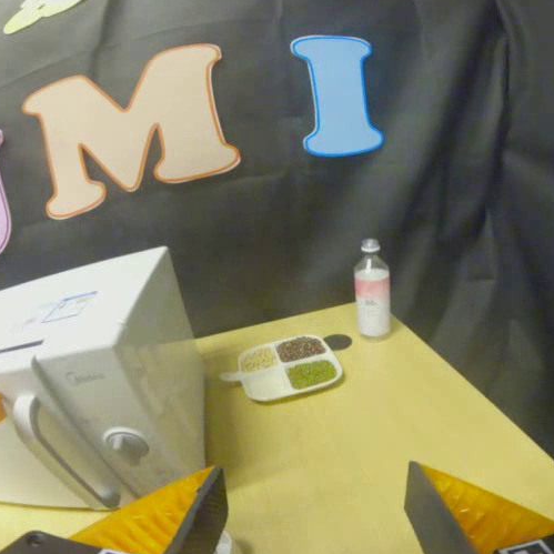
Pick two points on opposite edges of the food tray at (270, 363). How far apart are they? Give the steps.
Actual size ≈ 17.7 cm
Opposite edges: (230, 380), (335, 356)
Apparent size = √((335 − 230)² + (380 − 356)²) = 108 px
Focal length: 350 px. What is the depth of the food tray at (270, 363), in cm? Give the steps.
Depth = focal length × actual size / apparent size = 350 × 17.7 / 108 = 57.4 cm
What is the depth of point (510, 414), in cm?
87.7
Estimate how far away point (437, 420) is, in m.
0.423
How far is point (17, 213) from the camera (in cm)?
46.5
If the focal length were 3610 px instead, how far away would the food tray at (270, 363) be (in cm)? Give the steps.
Depth = focal length × actual size / apparent size = 3610 × 17.7 / 108 = 591.6 cm
